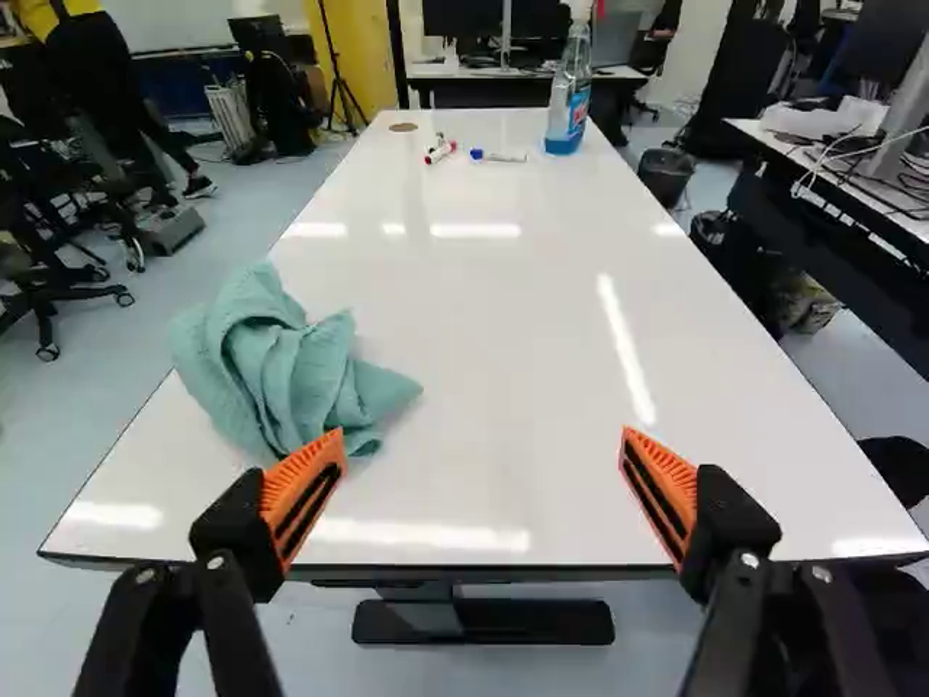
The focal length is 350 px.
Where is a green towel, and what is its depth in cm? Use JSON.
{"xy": [276, 363], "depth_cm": 23.8}
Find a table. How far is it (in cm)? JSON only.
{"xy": [481, 305], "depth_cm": 38.6}
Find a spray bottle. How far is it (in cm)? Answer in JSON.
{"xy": [568, 103], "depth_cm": 68.9}
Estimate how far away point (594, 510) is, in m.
0.230
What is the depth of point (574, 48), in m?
0.634
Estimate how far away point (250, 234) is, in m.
2.133
